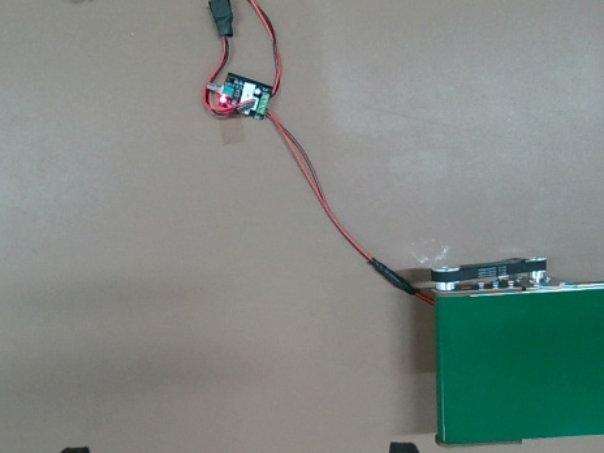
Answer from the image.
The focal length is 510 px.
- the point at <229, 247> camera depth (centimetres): 54
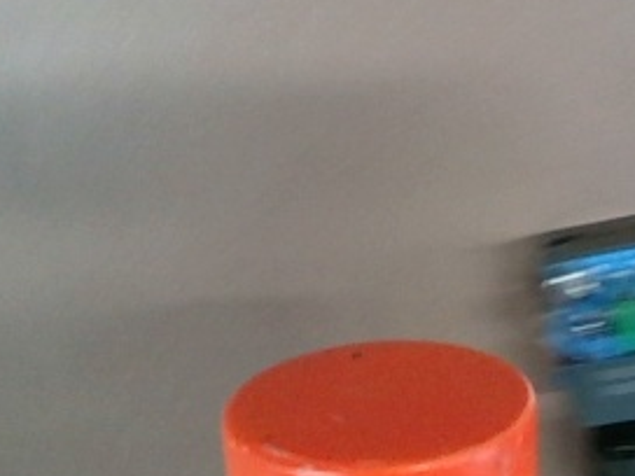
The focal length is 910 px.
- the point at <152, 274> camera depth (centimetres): 23
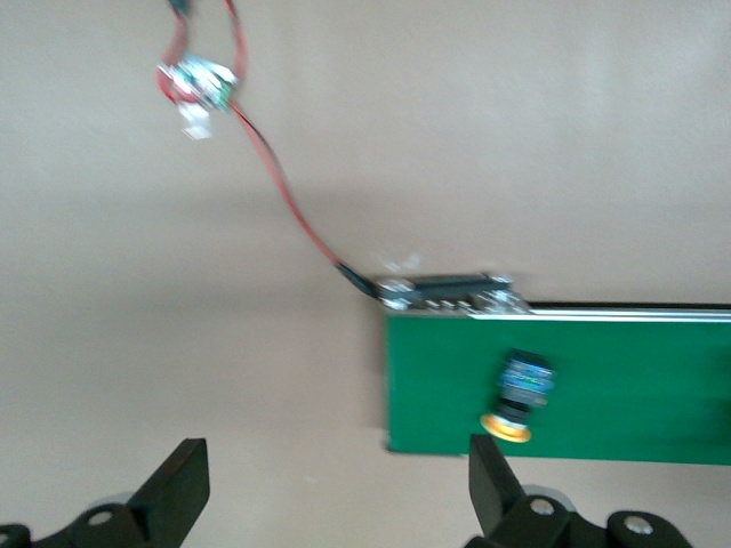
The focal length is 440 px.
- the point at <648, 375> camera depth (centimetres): 40
